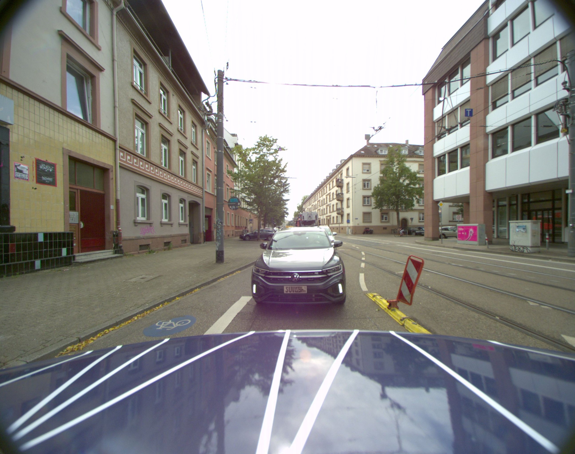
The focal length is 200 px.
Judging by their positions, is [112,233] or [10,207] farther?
[112,233]

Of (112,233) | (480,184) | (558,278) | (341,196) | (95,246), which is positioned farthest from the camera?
(341,196)

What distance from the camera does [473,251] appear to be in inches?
497

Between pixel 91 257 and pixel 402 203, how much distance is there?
124 feet

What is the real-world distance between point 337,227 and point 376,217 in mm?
12589

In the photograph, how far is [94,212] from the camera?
793 cm

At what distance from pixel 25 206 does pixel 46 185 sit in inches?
32.5

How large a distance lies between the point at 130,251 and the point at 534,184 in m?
22.0

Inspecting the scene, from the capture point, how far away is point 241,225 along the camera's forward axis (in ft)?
117

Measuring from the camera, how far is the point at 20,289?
4.84m

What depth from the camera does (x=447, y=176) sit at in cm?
1773

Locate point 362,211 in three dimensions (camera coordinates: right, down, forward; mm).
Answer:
(14160, -3476, 38681)

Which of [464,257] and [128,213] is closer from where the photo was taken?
[128,213]

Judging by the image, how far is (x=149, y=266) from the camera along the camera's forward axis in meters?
8.07

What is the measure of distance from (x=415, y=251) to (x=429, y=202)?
947cm

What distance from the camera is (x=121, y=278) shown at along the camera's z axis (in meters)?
6.22

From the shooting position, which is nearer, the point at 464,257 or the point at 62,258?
the point at 62,258

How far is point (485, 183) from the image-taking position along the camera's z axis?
560 inches

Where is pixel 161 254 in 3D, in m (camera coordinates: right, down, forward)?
(-7.14, 1.42, 11.34)

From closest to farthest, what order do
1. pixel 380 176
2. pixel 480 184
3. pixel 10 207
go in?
1. pixel 10 207
2. pixel 480 184
3. pixel 380 176

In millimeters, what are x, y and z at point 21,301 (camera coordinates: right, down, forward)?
(-5521, 1486, 4171)

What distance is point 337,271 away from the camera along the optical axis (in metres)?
3.58

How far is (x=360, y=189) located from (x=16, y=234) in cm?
4010
